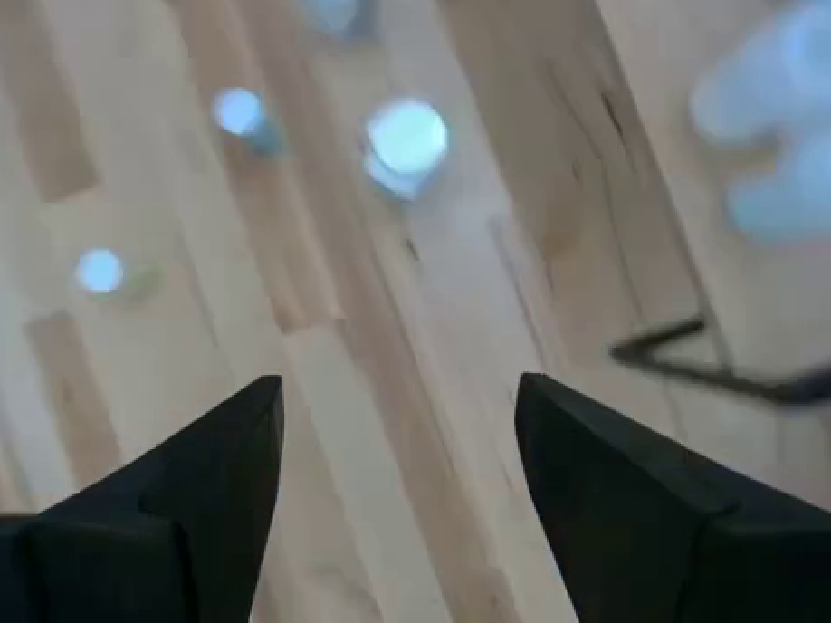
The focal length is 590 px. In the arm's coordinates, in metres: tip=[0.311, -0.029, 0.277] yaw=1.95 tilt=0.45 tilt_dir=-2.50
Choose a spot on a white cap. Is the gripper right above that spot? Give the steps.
White cap: pixel (100, 267)
Where the gripper would land: (418, 362)
Offset right in the image ≈ -0.189 m
Offset up in the image ≈ 0.057 m
Image right, in the arm's axes = (cos(yaw), sin(yaw)) = (cos(1.95), sin(1.95)) = (-0.370, 0.929)
Image up, in the arm's axes = (-sin(yaw), cos(yaw)) = (-0.929, -0.370)
Move = offset right × image right + offset up × image up = -0.189 × (-0.370, 0.929) + 0.057 × (-0.929, -0.370) = (0.017, -0.197) m
Goal = tip + move = (0.311, -0.029) + (0.017, -0.197) = (0.328, -0.226) m
Distance to move = √(0.017² + (-0.197)²) = 0.198 m
Lined up (within 0.02 m)? 0.198 ≥ 0.02, so no
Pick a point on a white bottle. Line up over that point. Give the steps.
White bottle: pixel (804, 69)
Where the gripper would land: (418, 362)
Offset right in the image ≈ 0.128 m
Offset up in the image ≈ 0.103 m
Image right, in the arm's axes = (cos(yaw), sin(yaw)) = (cos(1.95), sin(1.95)) = (-0.370, 0.929)
Image up, in the arm's axes = (-sin(yaw), cos(yaw)) = (-0.929, -0.370)
Move = offset right × image right + offset up × image up = 0.128 × (-0.370, 0.929) + 0.103 × (-0.929, -0.370) = (-0.143, 0.081) m
Goal = tip + move = (0.311, -0.029) + (-0.143, 0.081) = (0.168, 0.052) m
Distance to move = √((-0.143)² + 0.081²) = 0.164 m
Lined up before the move (within 0.02 m)? 0.164 ≥ 0.02, so no
